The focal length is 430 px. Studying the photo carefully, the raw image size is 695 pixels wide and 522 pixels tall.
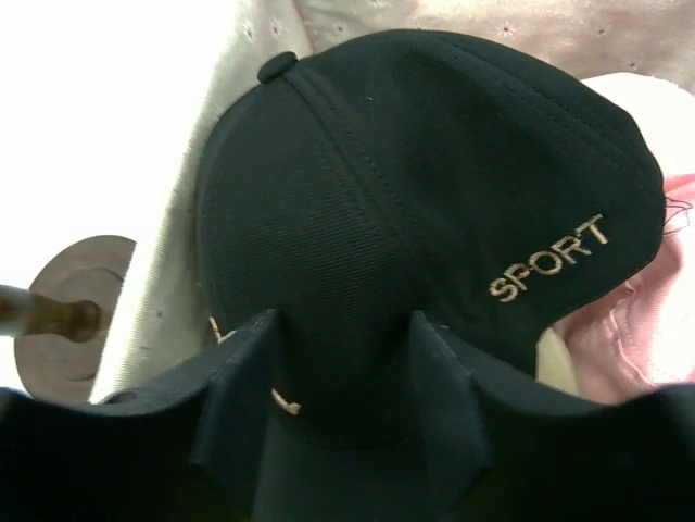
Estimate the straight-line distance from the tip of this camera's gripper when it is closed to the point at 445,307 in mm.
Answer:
38

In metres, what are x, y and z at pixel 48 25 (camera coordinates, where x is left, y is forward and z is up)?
(0.325, 0.463, 0.256)

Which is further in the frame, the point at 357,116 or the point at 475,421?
the point at 357,116

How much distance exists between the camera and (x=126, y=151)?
0.411 meters

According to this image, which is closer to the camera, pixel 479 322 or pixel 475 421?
pixel 475 421

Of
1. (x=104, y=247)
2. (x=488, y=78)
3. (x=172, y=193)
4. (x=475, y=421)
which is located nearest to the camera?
(x=475, y=421)

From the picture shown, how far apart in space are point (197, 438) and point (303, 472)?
0.115 meters

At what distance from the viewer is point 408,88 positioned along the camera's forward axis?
0.130m

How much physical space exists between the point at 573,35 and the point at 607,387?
180mm

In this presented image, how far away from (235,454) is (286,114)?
0.099 meters

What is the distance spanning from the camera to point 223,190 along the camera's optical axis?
0.139 meters

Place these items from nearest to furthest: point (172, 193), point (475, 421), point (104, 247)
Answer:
1. point (475, 421)
2. point (172, 193)
3. point (104, 247)

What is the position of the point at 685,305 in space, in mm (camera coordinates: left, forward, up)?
(-126, 156, -17)

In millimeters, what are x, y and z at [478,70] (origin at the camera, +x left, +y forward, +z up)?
(-39, 124, 55)

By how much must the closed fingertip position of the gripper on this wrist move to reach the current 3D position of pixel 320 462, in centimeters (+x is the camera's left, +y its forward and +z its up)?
(0.7, 1.8, -6.1)

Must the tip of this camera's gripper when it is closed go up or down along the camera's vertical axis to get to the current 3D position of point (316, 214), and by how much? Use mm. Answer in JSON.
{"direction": "up", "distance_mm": 32}

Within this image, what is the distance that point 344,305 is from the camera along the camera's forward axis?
0.130 meters

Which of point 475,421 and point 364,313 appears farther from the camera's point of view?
point 364,313

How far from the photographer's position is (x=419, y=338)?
0.407ft

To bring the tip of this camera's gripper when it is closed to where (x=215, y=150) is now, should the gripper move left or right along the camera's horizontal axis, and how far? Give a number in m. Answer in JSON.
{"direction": "left", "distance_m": 0.043}

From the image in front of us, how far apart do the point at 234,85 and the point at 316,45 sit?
8.6 cm

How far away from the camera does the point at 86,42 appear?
457 mm

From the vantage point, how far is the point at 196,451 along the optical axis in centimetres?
7.0

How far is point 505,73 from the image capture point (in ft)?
0.408

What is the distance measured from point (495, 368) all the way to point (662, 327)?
0.115m

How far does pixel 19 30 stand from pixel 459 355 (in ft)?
1.977

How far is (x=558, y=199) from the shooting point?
12.9cm
